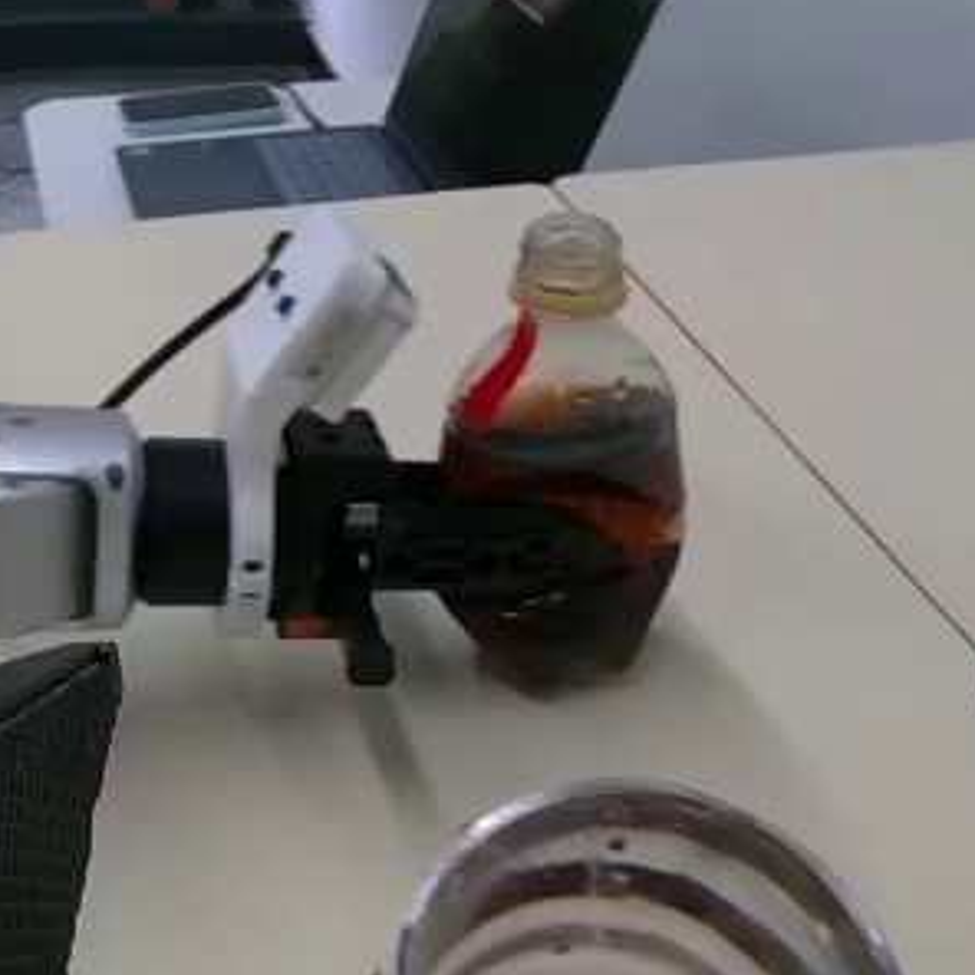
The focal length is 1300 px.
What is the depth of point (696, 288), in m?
0.645
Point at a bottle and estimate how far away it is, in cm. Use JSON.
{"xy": [558, 419], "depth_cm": 35.8}
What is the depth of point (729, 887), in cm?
16.6
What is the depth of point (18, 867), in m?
0.080
